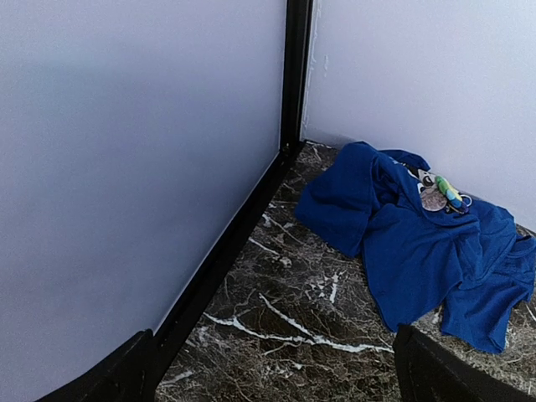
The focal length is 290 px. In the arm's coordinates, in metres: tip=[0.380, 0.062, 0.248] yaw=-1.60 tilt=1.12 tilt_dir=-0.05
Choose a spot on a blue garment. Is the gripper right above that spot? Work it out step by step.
Blue garment: pixel (427, 259)
Going straight down, the gripper lands at: (262, 386)
Gap right in the image: about 0.231 m
Gap up in the image: about 0.144 m
Image right, in the arm's axes = (cos(yaw), sin(yaw)) = (cos(-1.60), sin(-1.60)) = (-0.029, -1.000)
Image up, in the arm's axes = (-sin(yaw), cos(yaw)) = (1.000, -0.029)
Move = gap right * image right + gap up * image up = 0.231 * (-0.029, -1.000) + 0.144 * (1.000, -0.029) = (0.137, -0.235) m
New position = tip + move = (0.380, 0.062) + (0.137, -0.235) = (0.517, -0.173) m
Length of the move = sqrt(0.137^2 + (-0.235)^2) = 0.272 m
Lined up (within 0.02 m)? 0.272 >= 0.02, so no
